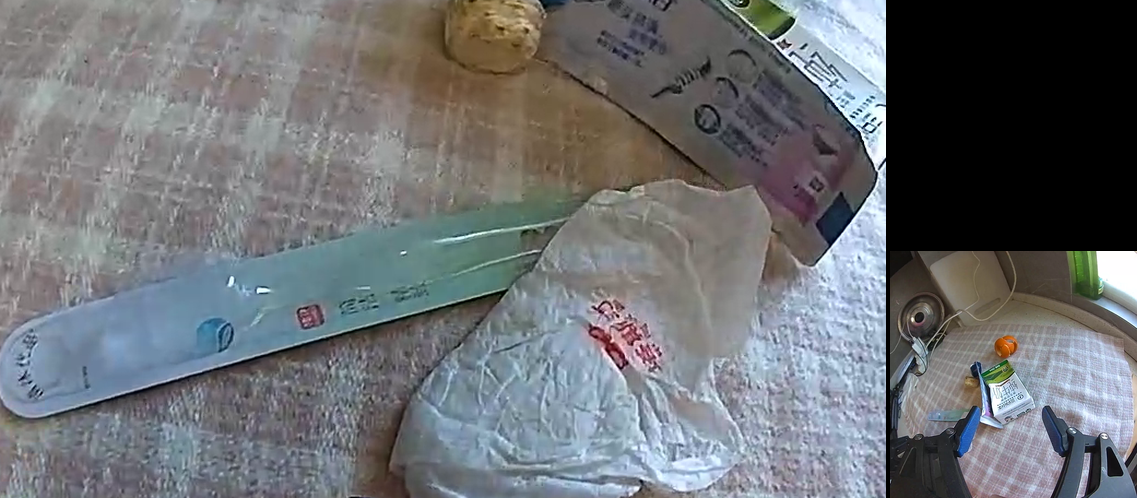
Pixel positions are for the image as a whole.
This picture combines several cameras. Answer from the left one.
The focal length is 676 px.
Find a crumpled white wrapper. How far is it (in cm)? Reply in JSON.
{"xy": [590, 367], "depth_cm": 17.1}
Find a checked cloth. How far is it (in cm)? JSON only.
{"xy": [120, 17], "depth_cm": 17.8}
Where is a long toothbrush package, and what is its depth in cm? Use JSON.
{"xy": [273, 313], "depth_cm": 16.2}
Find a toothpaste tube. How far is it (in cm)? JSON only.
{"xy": [699, 94], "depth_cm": 21.0}
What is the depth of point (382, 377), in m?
0.17
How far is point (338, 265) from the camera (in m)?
0.17
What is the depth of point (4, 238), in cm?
14.1
